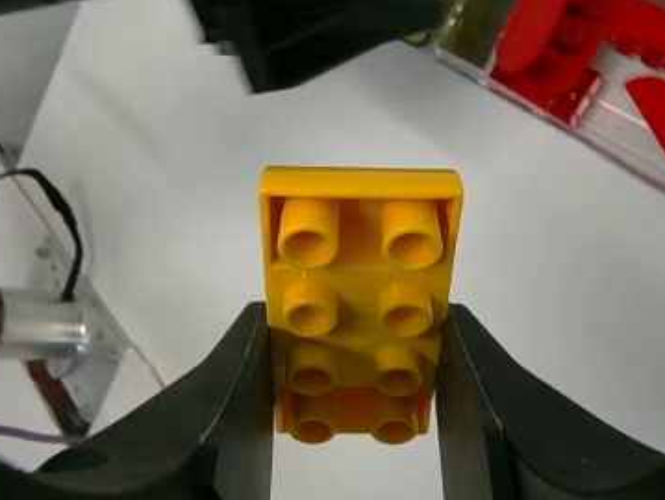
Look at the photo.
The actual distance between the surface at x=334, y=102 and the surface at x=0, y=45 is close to 55.6 cm.
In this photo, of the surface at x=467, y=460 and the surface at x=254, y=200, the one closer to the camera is the surface at x=467, y=460.
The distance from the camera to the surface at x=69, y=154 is 79.0 cm.
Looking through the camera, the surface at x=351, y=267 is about 12.0 cm away.
